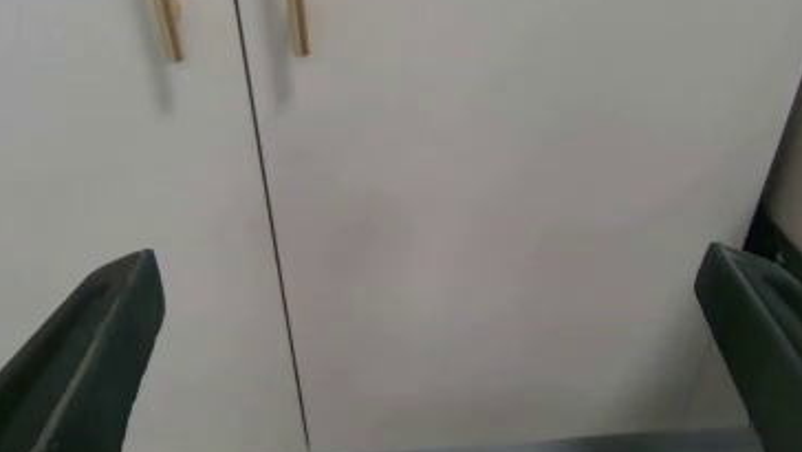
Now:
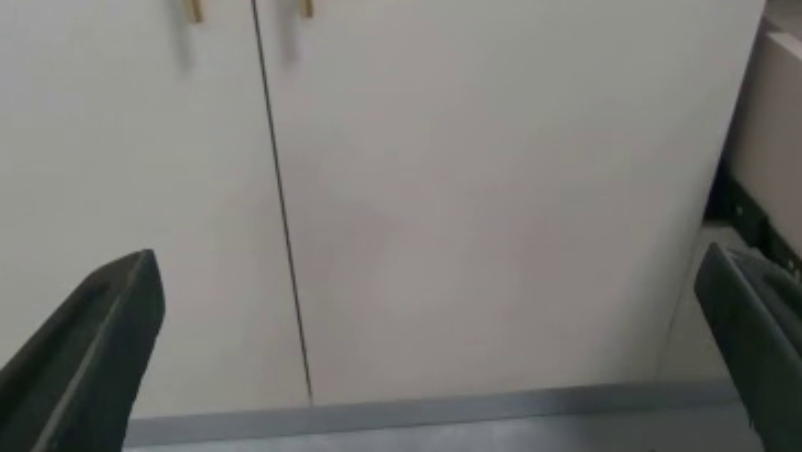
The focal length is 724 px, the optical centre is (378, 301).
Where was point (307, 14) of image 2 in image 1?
[302, 51]
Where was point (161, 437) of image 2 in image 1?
out of view
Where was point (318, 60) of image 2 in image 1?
[315, 100]
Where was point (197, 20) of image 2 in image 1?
[177, 60]
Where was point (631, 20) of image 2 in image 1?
[666, 54]
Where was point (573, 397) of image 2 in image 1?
[588, 440]
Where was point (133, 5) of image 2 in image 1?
[105, 42]
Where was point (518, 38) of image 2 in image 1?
[540, 74]
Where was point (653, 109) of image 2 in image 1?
[687, 148]
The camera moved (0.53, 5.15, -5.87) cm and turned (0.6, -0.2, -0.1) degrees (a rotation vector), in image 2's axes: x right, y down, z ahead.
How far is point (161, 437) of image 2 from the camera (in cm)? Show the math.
Same point in image 1: out of view, so can't triangulate
Estimated depth ≈ 87.5 cm
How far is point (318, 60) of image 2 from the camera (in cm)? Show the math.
Same point in image 1: (315, 100)
Lens distortion: small
Corrected for the turn = (315, 100) rotated by (-0.6, 0.2, 0.1) degrees = (318, 108)
Parallax in y = 108 - 60 = 48 px
Pixels from centre = 108 - 301 = -193 px
Depth = (focal length × move down - pixels from centre × move ahead) / parallax = (724 × 5.15 - (-193) × (-5.87)) / 48 = (3728.6 - 1132.91) / 48 = 2595.69 / 48 = 54.1 cm
